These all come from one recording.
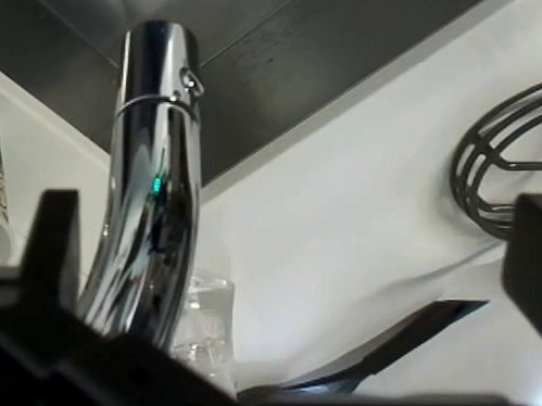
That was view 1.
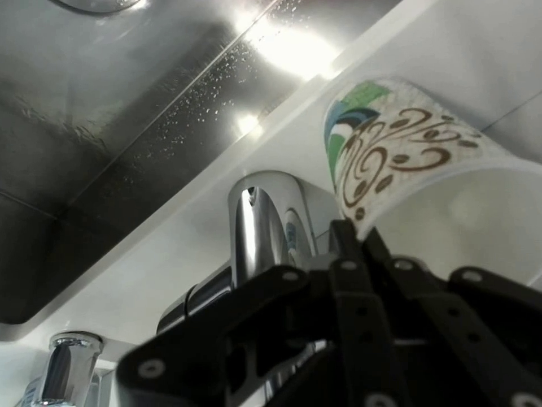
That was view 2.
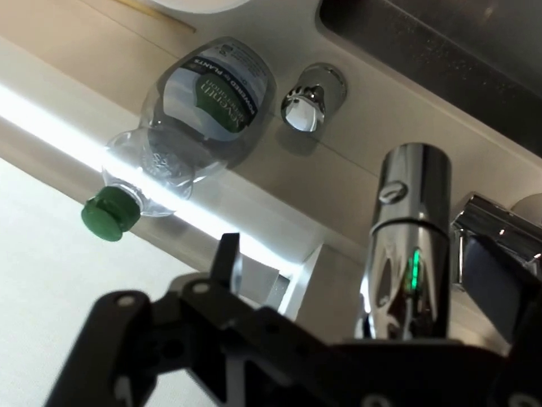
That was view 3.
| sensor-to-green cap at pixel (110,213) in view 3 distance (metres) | 0.249 |
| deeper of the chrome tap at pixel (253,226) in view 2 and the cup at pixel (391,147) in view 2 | chrome tap |
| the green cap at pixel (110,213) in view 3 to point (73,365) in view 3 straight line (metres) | 0.175 |
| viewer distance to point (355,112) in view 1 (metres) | 0.652 |
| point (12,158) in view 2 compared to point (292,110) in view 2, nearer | point (292,110) in view 2 |
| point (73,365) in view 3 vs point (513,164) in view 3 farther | point (513,164) in view 3 |
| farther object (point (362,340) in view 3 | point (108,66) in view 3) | point (108,66) in view 3 |
